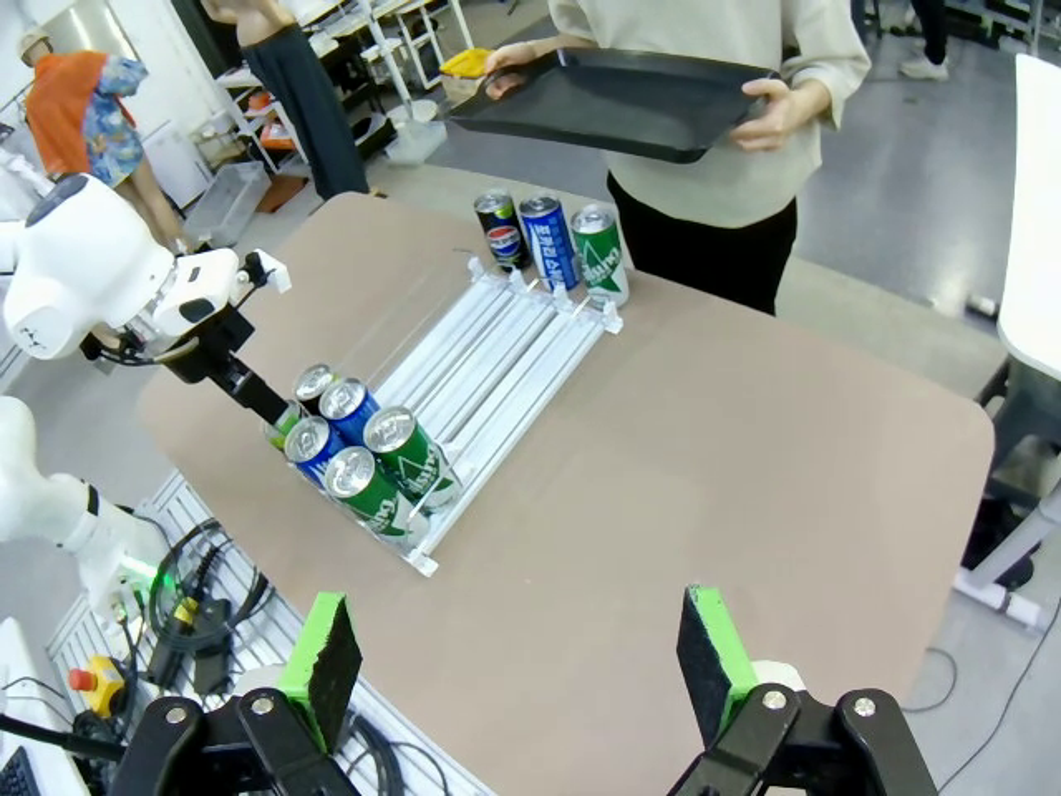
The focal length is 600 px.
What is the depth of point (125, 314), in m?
0.44
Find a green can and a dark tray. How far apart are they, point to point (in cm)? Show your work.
Green can: at (594, 231), depth: about 65.3 cm
Dark tray: at (617, 100), depth: about 68.1 cm
Difference in the image plane: about 19.2 cm
Depth difference = 68.1 - 65.3 = 2.8 cm
Distance = sqrt(difference in the image plane^2 + depth difference^2) = sqrt(19.2^2 + 2.8^2) = 19.4 cm
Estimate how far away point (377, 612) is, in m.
0.60
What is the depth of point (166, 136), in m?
3.13
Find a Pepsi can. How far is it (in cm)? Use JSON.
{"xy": [542, 214], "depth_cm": 69.3}
